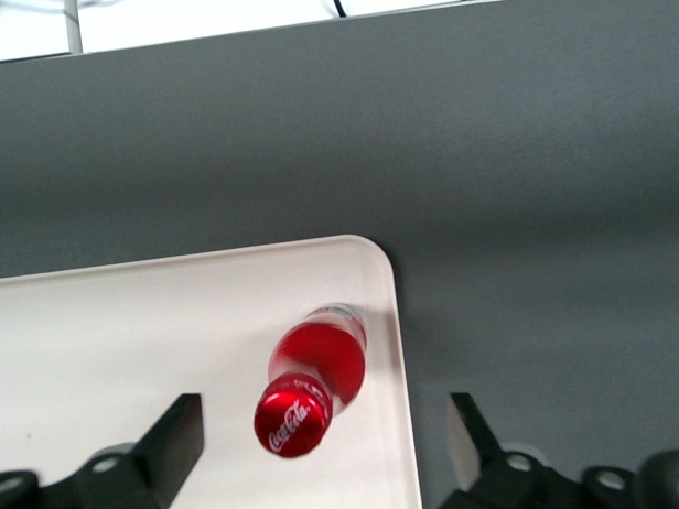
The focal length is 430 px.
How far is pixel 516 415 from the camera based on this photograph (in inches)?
12.90

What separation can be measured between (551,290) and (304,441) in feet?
0.833

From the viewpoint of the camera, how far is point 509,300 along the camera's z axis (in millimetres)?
330

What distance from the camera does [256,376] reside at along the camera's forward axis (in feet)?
1.105

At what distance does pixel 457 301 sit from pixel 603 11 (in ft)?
0.853

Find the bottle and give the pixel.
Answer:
[322,366]

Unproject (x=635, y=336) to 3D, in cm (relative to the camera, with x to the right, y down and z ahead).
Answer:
(23.2, 6.4, 32.5)

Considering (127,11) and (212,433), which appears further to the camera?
(127,11)

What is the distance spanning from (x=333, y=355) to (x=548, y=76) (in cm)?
28.6

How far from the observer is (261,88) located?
34.4cm

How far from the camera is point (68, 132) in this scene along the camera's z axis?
1.148ft

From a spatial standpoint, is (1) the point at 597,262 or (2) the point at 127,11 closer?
(1) the point at 597,262

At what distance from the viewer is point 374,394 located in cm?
33.2

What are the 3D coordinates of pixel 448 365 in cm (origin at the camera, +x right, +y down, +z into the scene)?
(8.5, 8.7, 33.1)

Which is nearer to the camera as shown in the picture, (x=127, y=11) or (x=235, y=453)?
(x=235, y=453)

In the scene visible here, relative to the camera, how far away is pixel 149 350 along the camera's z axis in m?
0.342

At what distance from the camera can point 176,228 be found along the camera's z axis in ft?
1.127

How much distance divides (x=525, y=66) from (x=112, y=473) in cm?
37.0
